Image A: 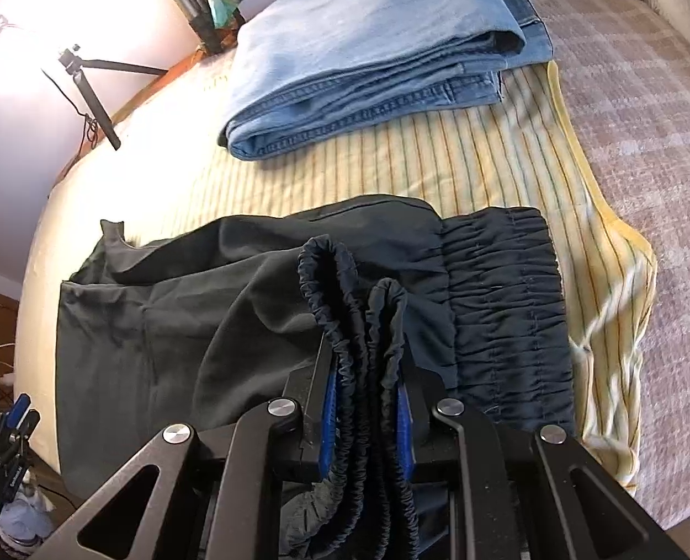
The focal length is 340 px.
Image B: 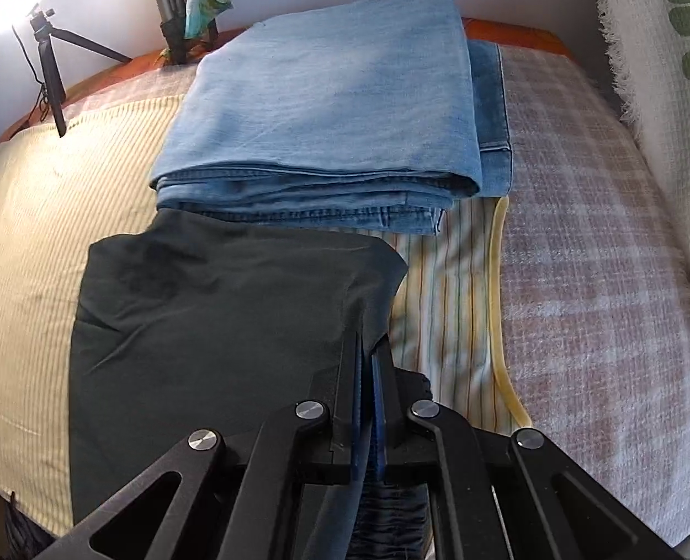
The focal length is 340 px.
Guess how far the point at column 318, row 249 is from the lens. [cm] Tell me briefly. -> I'd say 19 centimetres.
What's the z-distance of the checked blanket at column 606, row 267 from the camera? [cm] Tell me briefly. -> That's 21 centimetres.
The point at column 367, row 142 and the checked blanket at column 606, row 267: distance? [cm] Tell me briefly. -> 20 centimetres
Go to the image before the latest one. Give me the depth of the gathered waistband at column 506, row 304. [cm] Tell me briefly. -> I'd say 13 centimetres.
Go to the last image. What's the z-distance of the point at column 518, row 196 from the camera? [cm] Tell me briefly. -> It's roughly 23 centimetres from the lens.
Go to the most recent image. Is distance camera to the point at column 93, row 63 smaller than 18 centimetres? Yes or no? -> no
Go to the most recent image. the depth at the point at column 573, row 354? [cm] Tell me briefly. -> 19 centimetres or so.
